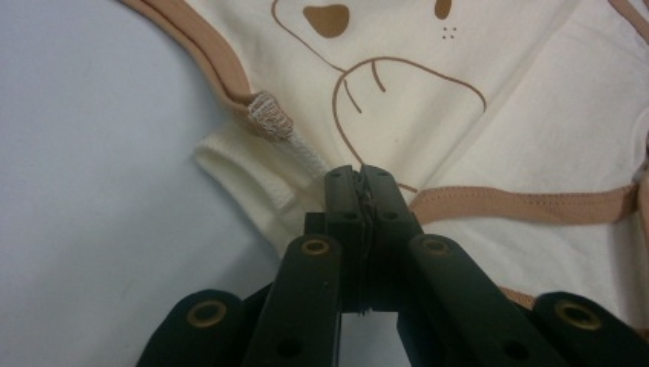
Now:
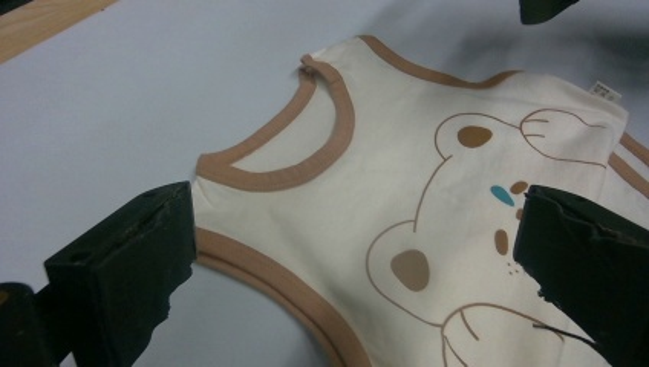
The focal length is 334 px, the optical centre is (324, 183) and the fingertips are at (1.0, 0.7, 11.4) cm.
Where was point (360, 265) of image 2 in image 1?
[267, 2]
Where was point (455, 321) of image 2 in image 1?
[363, 70]
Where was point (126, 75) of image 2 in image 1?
out of view
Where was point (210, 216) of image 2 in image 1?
out of view
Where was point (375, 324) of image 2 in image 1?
[263, 50]
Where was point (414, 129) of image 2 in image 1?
out of view
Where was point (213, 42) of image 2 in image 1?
out of view
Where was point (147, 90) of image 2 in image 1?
out of view
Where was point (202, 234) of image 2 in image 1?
out of view
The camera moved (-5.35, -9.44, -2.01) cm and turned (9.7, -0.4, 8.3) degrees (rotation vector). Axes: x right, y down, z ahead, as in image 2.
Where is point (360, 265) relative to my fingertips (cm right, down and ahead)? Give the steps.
Same point in image 1: (267, 2)
Lens distortion: small
Corrected for the turn = (267, 2) rotated by (-9.7, 0.4, -8.3) degrees = (253, 79)
Shift in y = 79 - 265 = -186 px
Pixels from centre = 79 - 183 = -104 px
Depth = (focal length * move down - pixels from centre * move ahead) / shift = (334 * (-9.44) - (-104) * (-2.01)) / (-186) = (-3152.96 - 209.04) / (-186) = -3362 / (-186) = 18.1 cm
Right of the camera = (x - centre x) * depth / focal length = (360 - 324) * 18.1 / 334 = 2.0 cm
Down from the camera = (y - centre y) * depth / focal length = (265 - 183) * 18.1 / 334 = 4.4 cm
From the fingertips = (right, down, depth) - fingertips = (2.0, 4.4, 18.1) - (1.0, 0.7, 11.4) = (1.0, 3.7, 6.7) cm
Between the fingers? no
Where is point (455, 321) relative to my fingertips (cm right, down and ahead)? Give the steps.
Same point in image 1: (363, 70)
Lens distortion: small
Corrected for the turn = (363, 70) rotated by (-9.7, 0.4, -8.3) degrees = (352, 126)
Shift in y = 126 - 321 = -195 px
Pixels from centre = 126 - 183 = -57 px
Depth = (focal length * move down - pixels from centre * move ahead) / shift = (334 * (-9.44) - (-57) * (-2.01)) / (-195) = (-3152.96 - 114.57) / (-195) = -3267.53 / (-195) = 16.8 cm
Right of the camera = (x - centre x) * depth / focal length = (455 - 324) * 16.8 / 334 = 6.6 cm
Down from the camera = (y - centre y) * depth / focal length = (321 - 183) * 16.8 / 334 = 6.9 cm
From the fingertips = (right, down, depth) - fingertips = (6.6, 6.9, 16.8) - (1.0, 0.7, 11.4) = (5.6, 6.2, 5.4) cm
Between the fingers? no
